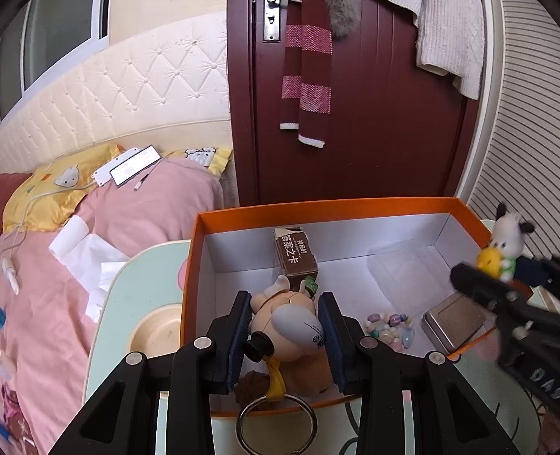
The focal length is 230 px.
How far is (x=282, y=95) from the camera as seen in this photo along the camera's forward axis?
0.54 meters

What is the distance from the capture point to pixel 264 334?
87mm

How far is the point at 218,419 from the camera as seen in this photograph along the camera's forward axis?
0.10 m

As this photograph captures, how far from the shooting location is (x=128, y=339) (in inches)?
5.58

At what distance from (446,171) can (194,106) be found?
862mm

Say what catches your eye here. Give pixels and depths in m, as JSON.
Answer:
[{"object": "flat silver tin", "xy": [455, 321], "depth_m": 0.131}, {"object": "brown plush toy", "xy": [307, 372], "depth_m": 0.111}, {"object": "pale green cartoon-print table", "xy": [133, 300], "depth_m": 0.170}]

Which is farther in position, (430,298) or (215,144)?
(215,144)

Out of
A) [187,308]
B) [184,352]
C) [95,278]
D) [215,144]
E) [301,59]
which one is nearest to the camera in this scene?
[184,352]

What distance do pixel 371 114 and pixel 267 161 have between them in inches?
13.58

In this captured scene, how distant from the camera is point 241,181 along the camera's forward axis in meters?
0.72

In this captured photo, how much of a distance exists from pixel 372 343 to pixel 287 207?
111 mm

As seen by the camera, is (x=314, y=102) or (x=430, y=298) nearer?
(x=430, y=298)

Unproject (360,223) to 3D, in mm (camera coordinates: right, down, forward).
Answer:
(66, -4, 185)

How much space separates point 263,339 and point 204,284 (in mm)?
71

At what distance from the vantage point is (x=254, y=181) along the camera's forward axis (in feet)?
2.38

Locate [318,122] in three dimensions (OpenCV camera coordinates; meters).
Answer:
(0.091, -0.257, 0.522)

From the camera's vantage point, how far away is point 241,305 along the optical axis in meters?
0.10

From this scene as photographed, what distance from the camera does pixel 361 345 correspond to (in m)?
0.07
